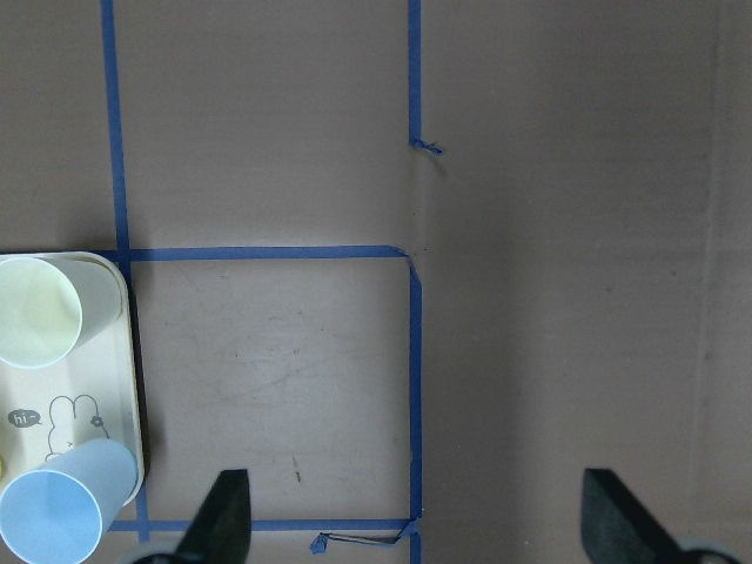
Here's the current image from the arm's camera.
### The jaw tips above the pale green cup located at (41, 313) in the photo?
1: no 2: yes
1

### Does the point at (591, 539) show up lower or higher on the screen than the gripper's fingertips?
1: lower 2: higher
1

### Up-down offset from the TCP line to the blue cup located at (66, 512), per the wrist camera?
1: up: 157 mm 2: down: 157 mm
2

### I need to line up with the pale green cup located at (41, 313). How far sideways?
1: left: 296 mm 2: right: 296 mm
1

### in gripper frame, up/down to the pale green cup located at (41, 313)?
Up: 2 mm

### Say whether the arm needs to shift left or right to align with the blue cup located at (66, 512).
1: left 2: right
1

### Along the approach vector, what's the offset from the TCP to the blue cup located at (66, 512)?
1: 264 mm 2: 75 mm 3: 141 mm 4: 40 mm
1

